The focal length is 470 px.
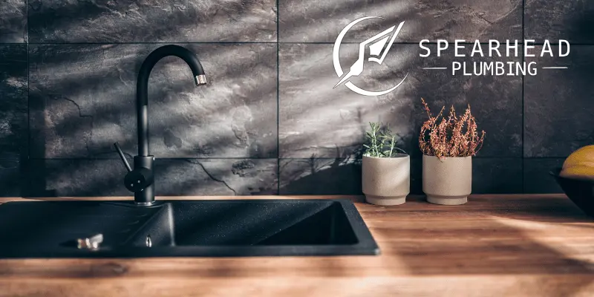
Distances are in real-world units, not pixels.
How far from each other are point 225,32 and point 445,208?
0.83 m

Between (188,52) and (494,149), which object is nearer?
(188,52)

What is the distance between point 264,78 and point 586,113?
1019mm

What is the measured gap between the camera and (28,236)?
1028 mm

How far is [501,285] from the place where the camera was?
0.78 m

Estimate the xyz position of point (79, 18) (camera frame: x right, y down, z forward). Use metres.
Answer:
(-0.66, -0.39, 1.41)

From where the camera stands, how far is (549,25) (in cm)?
146

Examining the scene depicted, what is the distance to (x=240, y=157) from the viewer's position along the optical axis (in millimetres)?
1446

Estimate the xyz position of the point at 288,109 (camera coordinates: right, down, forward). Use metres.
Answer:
(-0.03, -0.12, 1.44)

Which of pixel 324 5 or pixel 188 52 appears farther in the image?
pixel 324 5

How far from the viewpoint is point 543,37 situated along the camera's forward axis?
1.46 m

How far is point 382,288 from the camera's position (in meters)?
0.78

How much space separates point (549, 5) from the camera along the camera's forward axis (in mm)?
1452

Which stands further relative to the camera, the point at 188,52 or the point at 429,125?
the point at 429,125

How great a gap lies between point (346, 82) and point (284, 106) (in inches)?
8.1

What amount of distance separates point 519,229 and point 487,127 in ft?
1.56

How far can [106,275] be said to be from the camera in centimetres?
79

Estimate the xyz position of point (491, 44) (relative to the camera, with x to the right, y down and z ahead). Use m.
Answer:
(0.61, -0.33, 1.46)

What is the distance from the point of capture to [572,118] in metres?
1.47

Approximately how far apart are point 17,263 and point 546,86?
4.87ft

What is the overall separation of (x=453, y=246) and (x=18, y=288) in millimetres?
796
